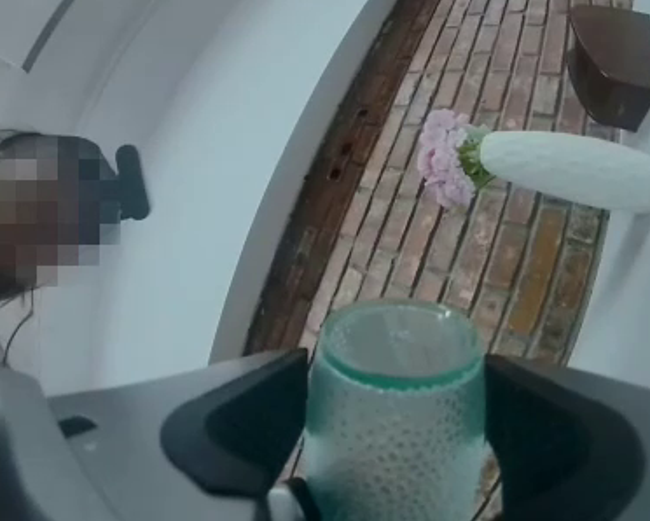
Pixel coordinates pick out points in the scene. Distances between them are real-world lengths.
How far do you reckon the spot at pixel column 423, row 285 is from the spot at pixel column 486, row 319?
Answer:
approx 0.134 m
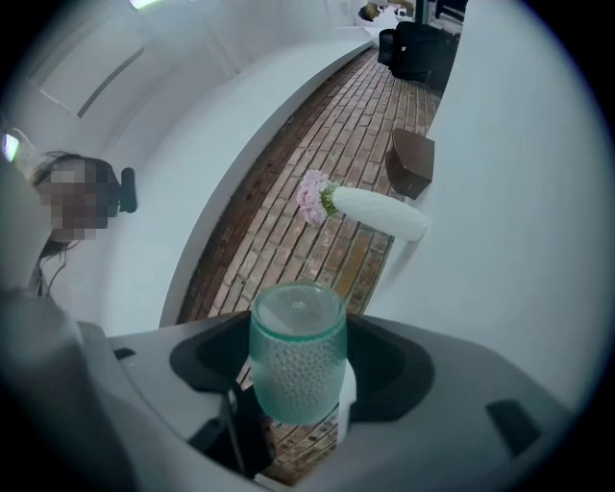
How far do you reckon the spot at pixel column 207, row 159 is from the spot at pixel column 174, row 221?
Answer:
approx 0.339 m
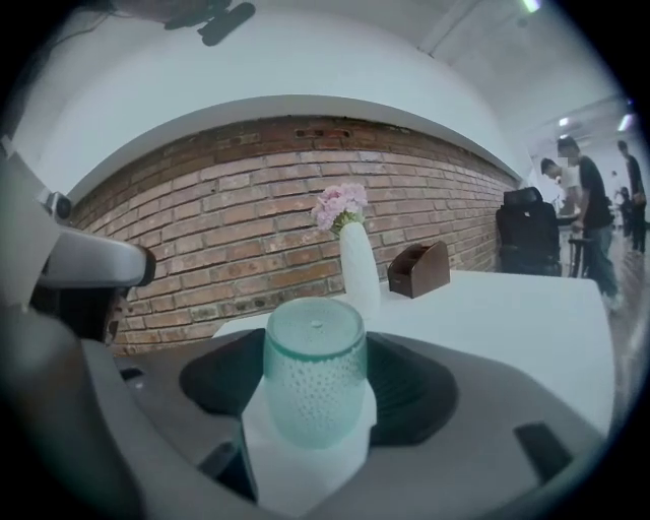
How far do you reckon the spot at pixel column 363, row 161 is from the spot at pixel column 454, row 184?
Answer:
approx 0.631 m
